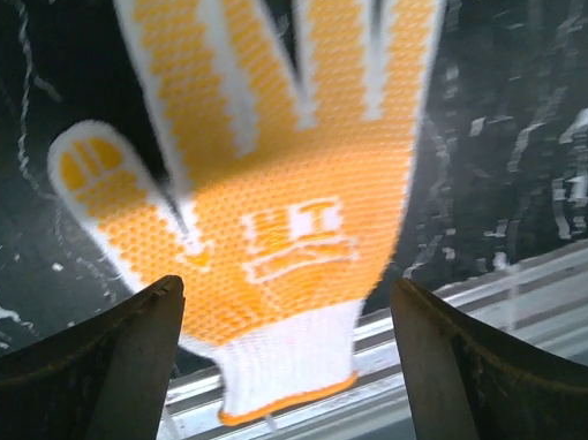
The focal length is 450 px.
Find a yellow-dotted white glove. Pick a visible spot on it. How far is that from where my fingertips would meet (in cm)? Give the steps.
Where the fingertips would meet: at (286, 286), depth ≈ 14.9 cm
Yellow-dotted white glove: at (288, 161), depth ≈ 18.4 cm
Forward = object depth − fingertip depth = 18.4 − 14.9 = 3.5 cm
Right of the fingertips ≈ 0.1 cm
Down from the fingertips ≈ -4.6 cm
Distance = √(forward² + right² + down²) = √(3.5² + 0.1² + (-4.6)²) = 5.8 cm
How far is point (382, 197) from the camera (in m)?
0.204
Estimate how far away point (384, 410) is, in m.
0.287
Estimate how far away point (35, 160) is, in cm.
16.4
